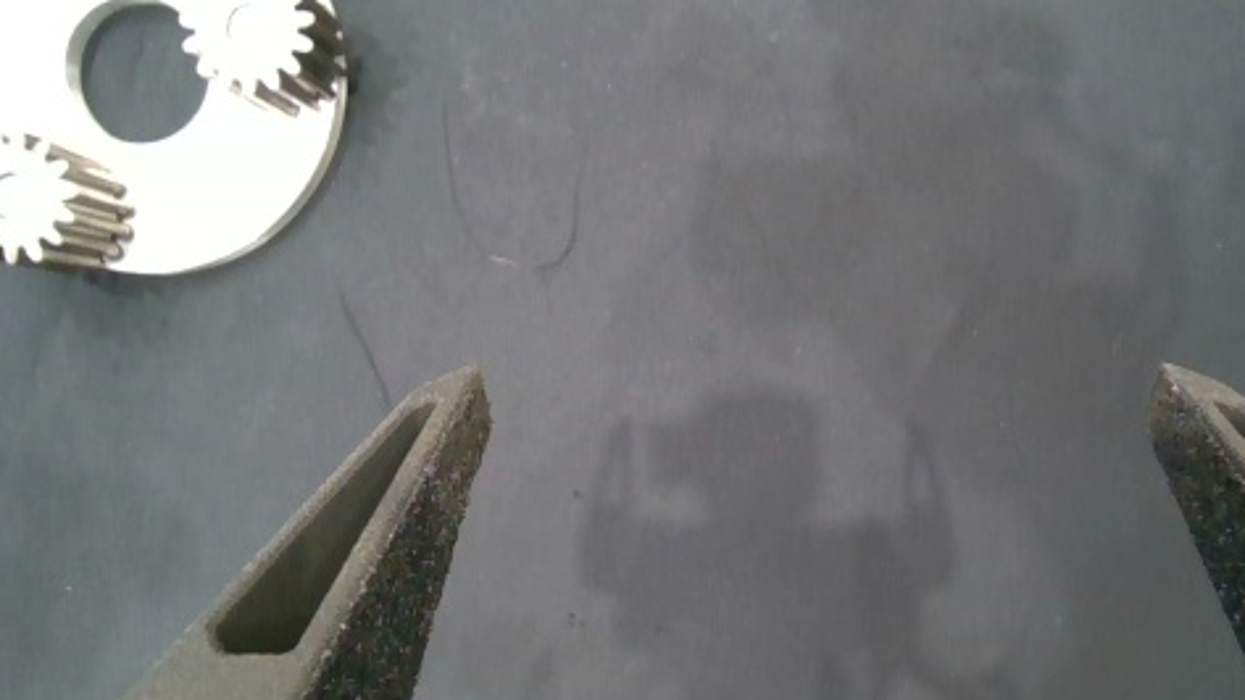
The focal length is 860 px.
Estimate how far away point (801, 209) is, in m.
0.303
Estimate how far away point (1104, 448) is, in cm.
30.8
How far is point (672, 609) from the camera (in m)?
0.311
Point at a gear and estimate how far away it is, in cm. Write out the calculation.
Position in the image: (38, 206)
Edges: (31, 260), (41, 140)
Apparent span = sqrt((41 - 31)**2 + (260 - 140)**2) = 120 px
Physical span ~ 3.9 cm
Depth = focal length * physical span / apparent span = 860 * 3.9 / 120 = 27.9 cm
